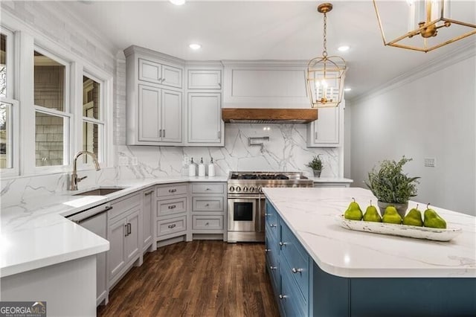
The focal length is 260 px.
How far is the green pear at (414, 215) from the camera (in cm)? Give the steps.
Edge pixels: (417, 205), (417, 226)
True size: about 9.0 cm
Size in the image = 226 - 205 = 21 px
Depth = focal length * true size / size in the image = 260 * 9.0 / 21 = 111.4 cm
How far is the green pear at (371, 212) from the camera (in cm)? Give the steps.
Edge pixels: (370, 200), (370, 221)
True size: about 9.9 cm
Size in the image = 221 - 200 = 21 px
Depth = focal length * true size / size in the image = 260 * 9.9 / 21 = 122.6 cm
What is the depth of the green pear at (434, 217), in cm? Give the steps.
Edge pixels: (426, 206), (446, 227)
True size: about 12.2 cm
Size in the image = sqrt((446 - 426)^2 + (227 - 206)^2) = 29 px
Depth = focal length * true size / size in the image = 260 * 12.2 / 29 = 109.4 cm
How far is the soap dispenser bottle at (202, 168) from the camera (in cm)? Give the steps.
Edge pixels: (201, 157), (201, 177)
True size: about 29.7 cm
Size in the image = 177 - 157 = 20 px
Depth = focal length * true size / size in the image = 260 * 29.7 / 20 = 386.1 cm
